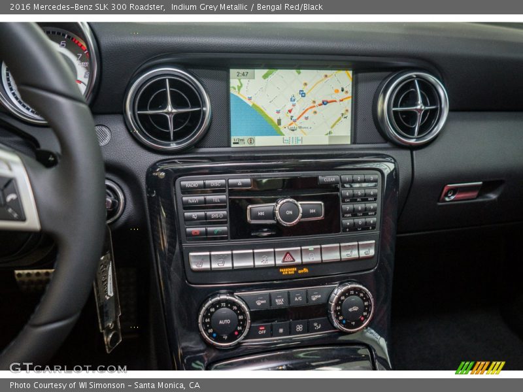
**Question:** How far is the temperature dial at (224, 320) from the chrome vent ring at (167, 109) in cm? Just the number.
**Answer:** 19.9

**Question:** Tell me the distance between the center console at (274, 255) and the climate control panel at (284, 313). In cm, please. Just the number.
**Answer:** 5.5

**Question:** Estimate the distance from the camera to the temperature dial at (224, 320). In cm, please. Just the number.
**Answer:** 60.6

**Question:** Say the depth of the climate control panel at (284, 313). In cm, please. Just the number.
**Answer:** 62.3

